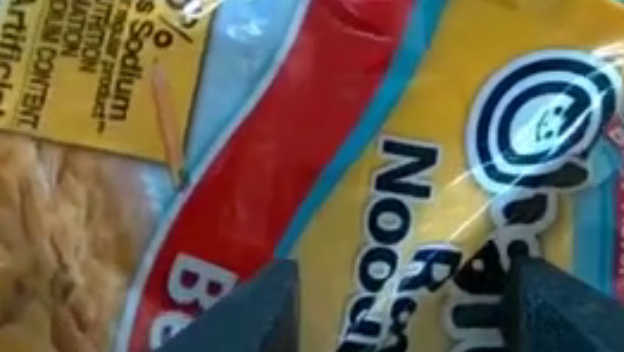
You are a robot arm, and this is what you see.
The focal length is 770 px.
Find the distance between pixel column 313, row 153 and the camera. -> about 10.9 cm
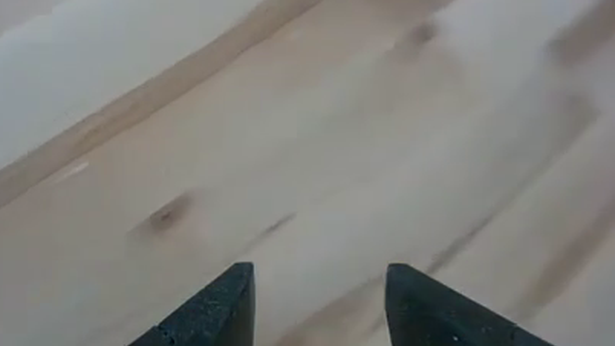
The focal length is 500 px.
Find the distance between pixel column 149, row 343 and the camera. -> about 6.7 cm
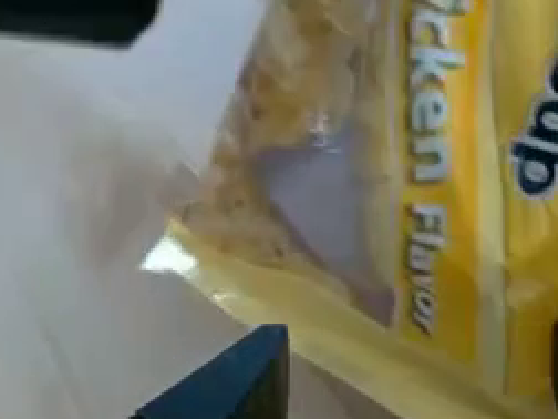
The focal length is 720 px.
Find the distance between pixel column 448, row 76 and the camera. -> about 11.2 cm
